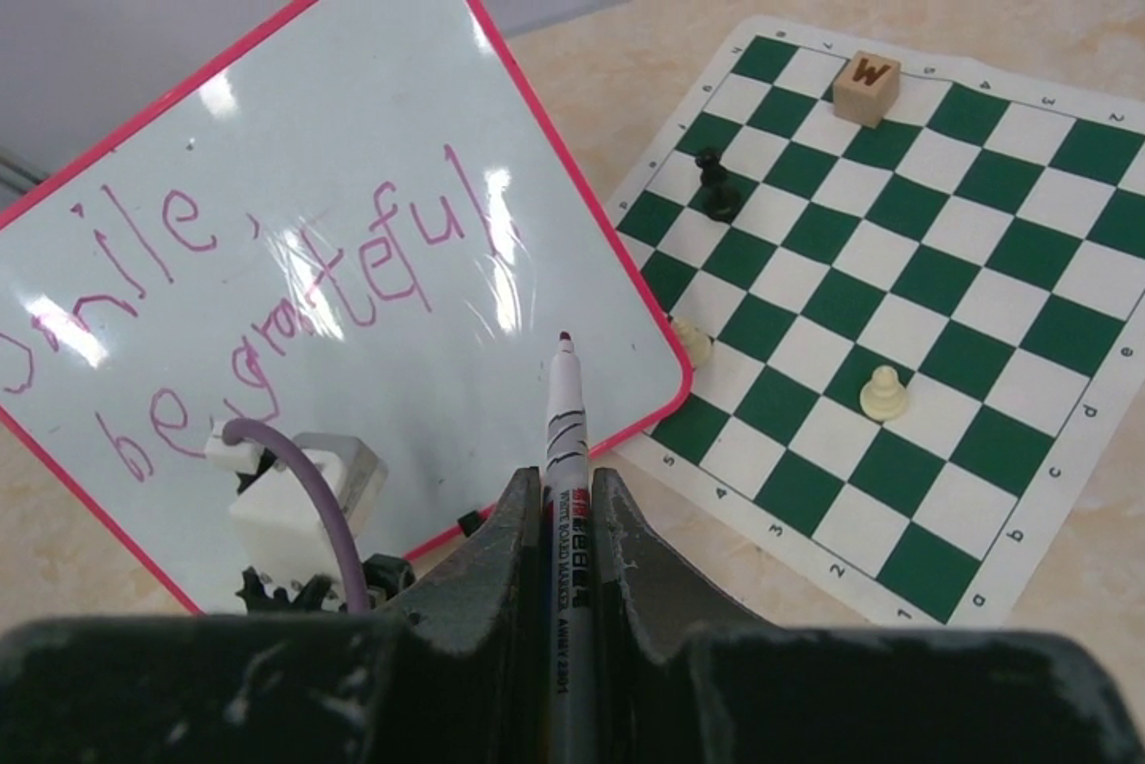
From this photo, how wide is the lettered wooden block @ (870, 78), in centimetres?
Roughly 4 cm
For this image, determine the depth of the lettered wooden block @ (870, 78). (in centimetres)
Roughly 43 cm
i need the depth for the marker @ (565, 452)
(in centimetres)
Roughly 15 cm
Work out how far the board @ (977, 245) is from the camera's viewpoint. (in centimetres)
Roughly 39 cm
